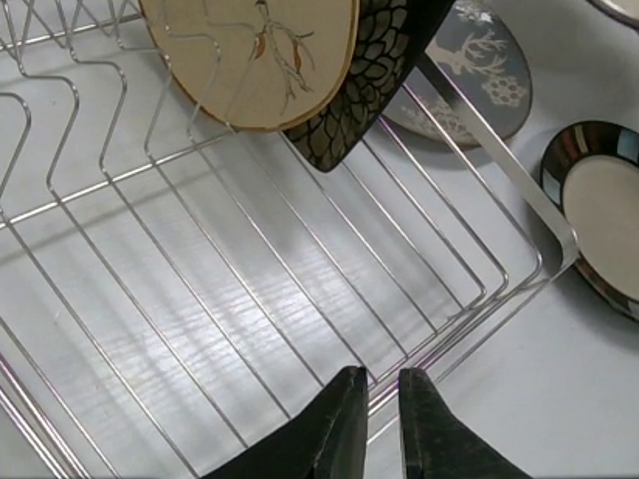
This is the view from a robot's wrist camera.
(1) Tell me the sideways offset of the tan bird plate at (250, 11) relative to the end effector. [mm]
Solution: left by 87
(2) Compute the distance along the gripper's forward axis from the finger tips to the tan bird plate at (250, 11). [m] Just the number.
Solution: 0.292
